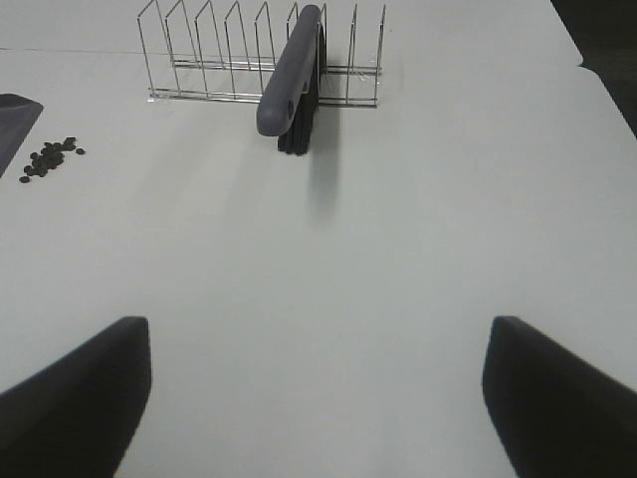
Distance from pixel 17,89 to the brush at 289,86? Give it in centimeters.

44.9 cm

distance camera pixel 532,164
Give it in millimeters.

551 mm

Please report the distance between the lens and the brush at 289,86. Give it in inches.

17.2 in

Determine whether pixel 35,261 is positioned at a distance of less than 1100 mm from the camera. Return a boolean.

true

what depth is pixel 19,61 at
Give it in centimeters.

72.7 cm

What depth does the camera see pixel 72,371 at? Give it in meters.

0.089 m

